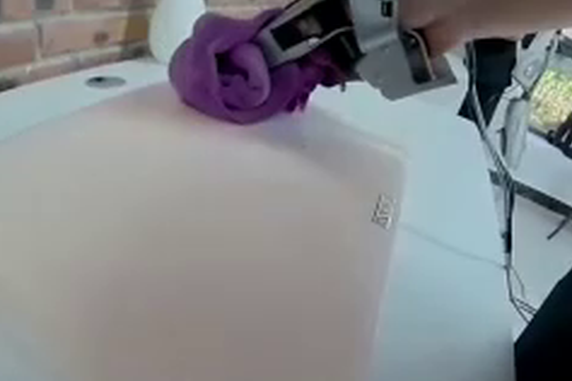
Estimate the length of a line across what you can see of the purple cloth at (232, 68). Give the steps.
Physical size ≈ 13.2 cm
Edge pixels: (169, 73), (328, 61)
Apparent size = √((328 − 169)² + (73 − 61)²) = 159 px
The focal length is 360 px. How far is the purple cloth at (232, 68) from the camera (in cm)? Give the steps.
Depth = focal length × physical size ÷ apparent size = 360 × 13.2 ÷ 159 = 29.9 cm
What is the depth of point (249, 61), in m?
0.27
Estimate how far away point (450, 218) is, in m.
0.36
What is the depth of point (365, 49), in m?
0.24
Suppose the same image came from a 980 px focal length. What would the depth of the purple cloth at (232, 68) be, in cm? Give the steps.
Depth = focal length × physical size ÷ apparent size = 980 × 13.2 ÷ 159 = 81.4 cm
